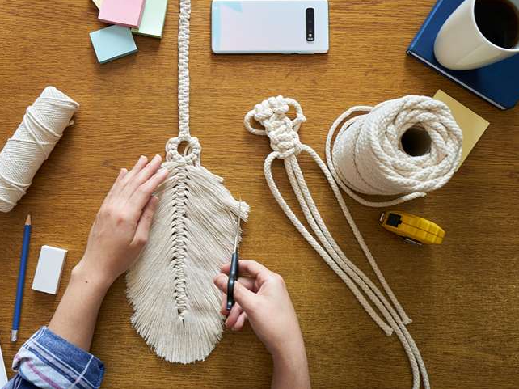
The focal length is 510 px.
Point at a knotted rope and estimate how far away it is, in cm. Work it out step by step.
Pixel: (322, 234)
Edges: (259, 103), (427, 387)
Span in the image = √((427 - 259)² + (387 - 103)²) = 330 px
Real span ≈ 42.1 cm
Distance = focal length × real span / span in the image = 510 × 42.1 / 330 = 65.1 cm
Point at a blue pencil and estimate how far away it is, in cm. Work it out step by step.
Pixel: (20, 279)
Edges: (14, 340), (28, 214)
Span in the image = √((28 - 14)² + (340 - 214)²) = 127 px
Real span ≈ 16.3 cm
Distance = focal length × real span / span in the image = 510 × 16.3 / 127 = 65.5 cm
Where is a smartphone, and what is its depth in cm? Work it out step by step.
Pixel: (269, 26)
Edges: (211, 25), (327, 26)
Span in the image = √((327 - 211)² + (26 - 25)²) = 116 px
Real span ≈ 15.2 cm
Distance = focal length × real span / span in the image = 510 × 15.2 / 116 = 66.8 cm
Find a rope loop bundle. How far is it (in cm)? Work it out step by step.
Pixel: (386, 154)
Edges: (327, 162), (462, 136)
Span in the image = √((462 - 327)² + (162 - 136)²) = 137 px
Real span ≈ 14.5 cm
Distance = focal length × real span / span in the image = 510 × 14.5 / 137 = 54.0 cm
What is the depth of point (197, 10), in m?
0.676
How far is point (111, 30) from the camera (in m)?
0.674
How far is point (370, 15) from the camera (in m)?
0.674
